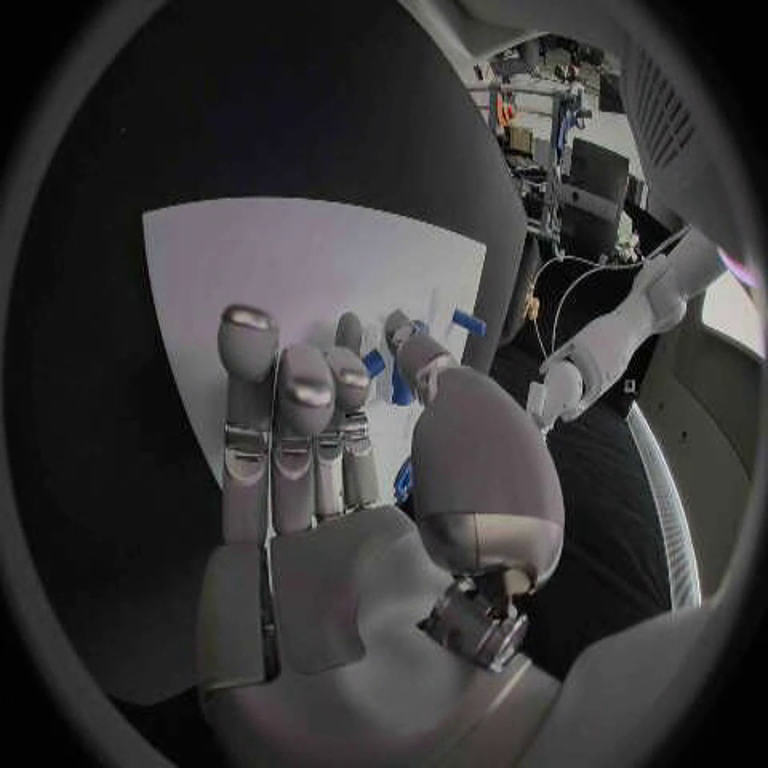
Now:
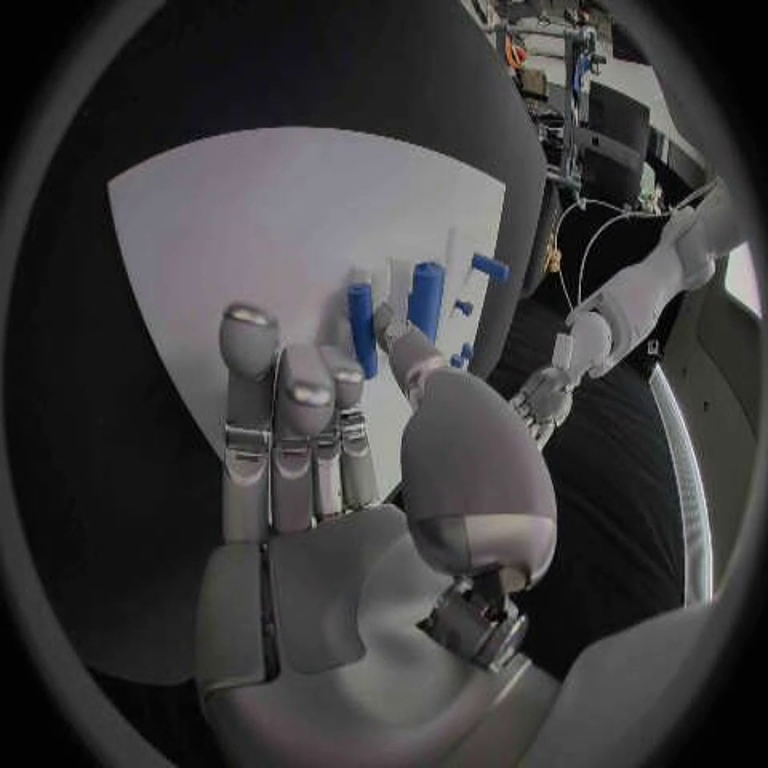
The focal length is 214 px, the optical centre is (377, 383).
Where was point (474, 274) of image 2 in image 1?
[454, 329]
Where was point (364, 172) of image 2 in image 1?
[363, 241]
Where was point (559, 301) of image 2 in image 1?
[535, 348]
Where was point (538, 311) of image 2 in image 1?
[516, 356]
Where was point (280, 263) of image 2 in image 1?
[288, 315]
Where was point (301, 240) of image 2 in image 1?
[307, 298]
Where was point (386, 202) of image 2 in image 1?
[379, 267]
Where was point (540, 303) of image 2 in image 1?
[518, 348]
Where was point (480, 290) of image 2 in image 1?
[460, 343]
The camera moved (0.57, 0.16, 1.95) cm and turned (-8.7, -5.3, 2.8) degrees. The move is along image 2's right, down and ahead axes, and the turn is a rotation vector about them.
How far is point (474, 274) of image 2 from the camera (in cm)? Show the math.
Same point in image 1: (454, 329)
Lens distortion: too large to triangulate
Depth by eye: about 24.7 cm
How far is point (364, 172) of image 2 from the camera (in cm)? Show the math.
Same point in image 1: (363, 241)
Lens distortion: too large to triangulate
Depth by eye: about 10.2 cm
